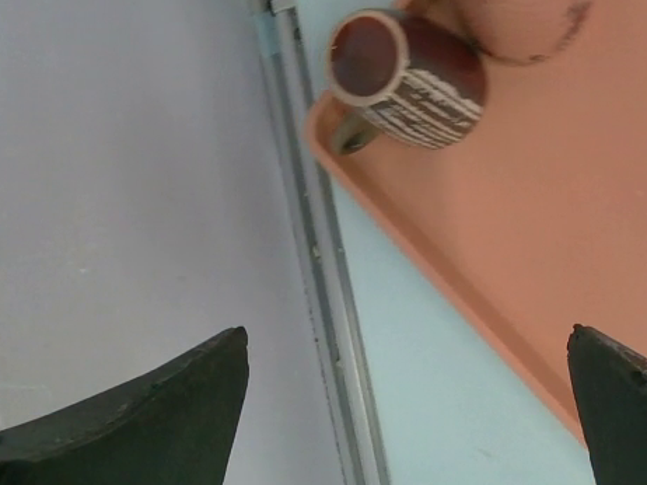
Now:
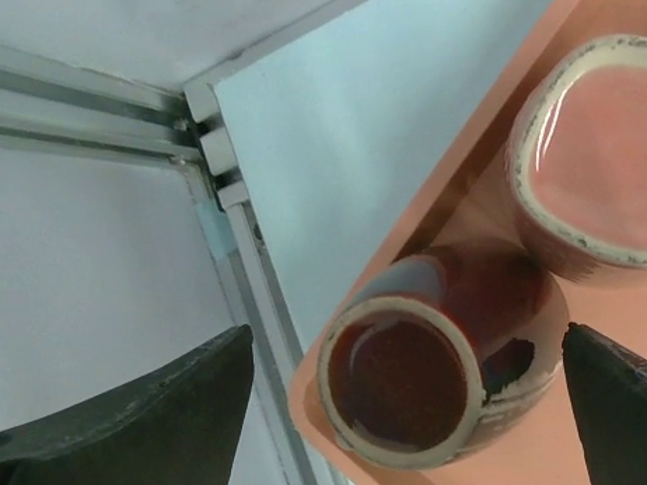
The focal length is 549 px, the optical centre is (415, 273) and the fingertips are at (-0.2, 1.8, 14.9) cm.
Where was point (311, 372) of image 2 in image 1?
[325, 102]
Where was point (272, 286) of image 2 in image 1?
[303, 79]
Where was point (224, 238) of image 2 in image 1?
[271, 42]
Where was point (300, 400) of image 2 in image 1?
[311, 131]
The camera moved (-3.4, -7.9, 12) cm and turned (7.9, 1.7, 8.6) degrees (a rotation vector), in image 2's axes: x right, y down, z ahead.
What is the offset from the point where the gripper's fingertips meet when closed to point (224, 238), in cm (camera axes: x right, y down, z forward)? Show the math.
Match in image 1: (271, 42)
Lens distortion: small
With the camera's turn undone = (271, 42) rotated by (-7.9, -1.7, -8.6) degrees = (234, 149)
Disparity in y = 149 - 238 = -89 px
Pixels from centre = 149 - 273 = -124 px
Depth = (focal length * move down - pixels from centre * move ahead) / disparity = (549 * (-7.9) - (-124) * 12) / (-89) = (-4337.1 - (-1488)) / (-89) = -2849.1 / (-89) = 32.0 cm
Right of the camera = (x - centre x) * depth / focal length = (224 - 415) * 32.0 / 549 = -11.1 cm
Down from the camera = (y - centre y) * depth / focal length = (238 - 273) * 32.0 / 549 = -2.0 cm
Offset = (right, down, depth) - fingertips = (-11.1, -2.0, 32.0) - (-0.2, 1.8, 14.9) = (-10.9, -3.8, 17.1) cm
Is that point where the fingertips would close? no
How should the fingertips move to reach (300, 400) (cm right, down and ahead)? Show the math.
Match in image 1: (311, 131)
Lens distortion: small
With the camera's turn undone = (311, 131) rotated by (-7.9, -1.7, -8.6) degrees = (283, 226)
Disparity in y = 226 - 400 = -174 px
Pixels from centre = 226 - 273 = -47 px
Depth = (focal length * move down - pixels from centre * move ahead) / disparity = (549 * (-7.9) - (-47) * 12) / (-174) = (-4337.1 - (-564)) / (-174) = -3773.1 / (-174) = 21.7 cm
Right of the camera = (x - centre x) * depth / focal length = (300 - 415) * 21.7 / 549 = -4.5 cm
Down from the camera = (y - centre y) * depth / focal length = (400 - 273) * 21.7 / 549 = 5.0 cm
Offset = (right, down, depth) - fingertips = (-4.5, 5.0, 21.7) - (-0.2, 1.8, 14.9) = (-4.3, 3.2, 6.8) cm
Is that point where the fingertips would close? no
